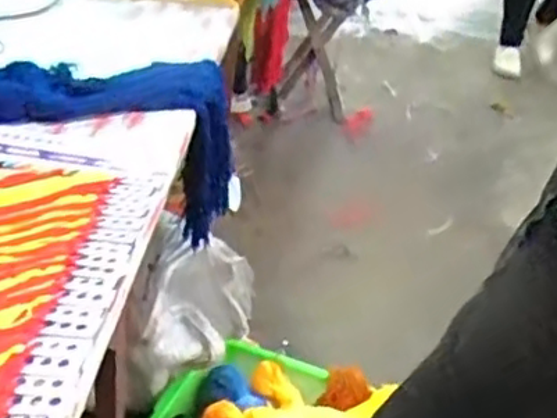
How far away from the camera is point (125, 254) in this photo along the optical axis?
72.1 cm

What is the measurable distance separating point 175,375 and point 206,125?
43.7 cm

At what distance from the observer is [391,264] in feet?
7.106

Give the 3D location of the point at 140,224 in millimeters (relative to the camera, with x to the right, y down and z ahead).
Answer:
(-138, 15, 769)

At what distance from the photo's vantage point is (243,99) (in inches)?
109.48

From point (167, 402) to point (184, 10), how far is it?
0.699 m

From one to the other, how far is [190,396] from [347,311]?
2.837 feet

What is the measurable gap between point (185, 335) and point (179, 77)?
449 millimetres

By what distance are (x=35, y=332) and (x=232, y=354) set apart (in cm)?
83.4

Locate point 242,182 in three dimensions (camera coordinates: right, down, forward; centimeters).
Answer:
(-10.6, -7.7, 225.7)

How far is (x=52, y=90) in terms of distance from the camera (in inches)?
36.88

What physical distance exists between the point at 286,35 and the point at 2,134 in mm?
2111

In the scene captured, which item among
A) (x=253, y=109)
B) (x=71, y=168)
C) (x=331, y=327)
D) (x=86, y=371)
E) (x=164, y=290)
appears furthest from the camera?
(x=253, y=109)

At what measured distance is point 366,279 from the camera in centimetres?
214.4

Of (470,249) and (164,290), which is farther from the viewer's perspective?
(470,249)

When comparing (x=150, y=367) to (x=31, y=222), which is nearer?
(x=31, y=222)

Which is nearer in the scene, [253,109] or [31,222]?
[31,222]

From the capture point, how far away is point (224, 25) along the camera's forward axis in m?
1.481

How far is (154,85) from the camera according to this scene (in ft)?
3.362

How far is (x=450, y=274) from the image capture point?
2.237 m

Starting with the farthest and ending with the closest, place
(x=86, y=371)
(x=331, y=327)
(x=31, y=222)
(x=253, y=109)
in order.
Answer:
(x=253, y=109) > (x=331, y=327) > (x=31, y=222) > (x=86, y=371)

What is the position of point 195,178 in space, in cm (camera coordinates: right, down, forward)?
(-12.4, -4.5, 114.5)

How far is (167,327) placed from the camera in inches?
48.90
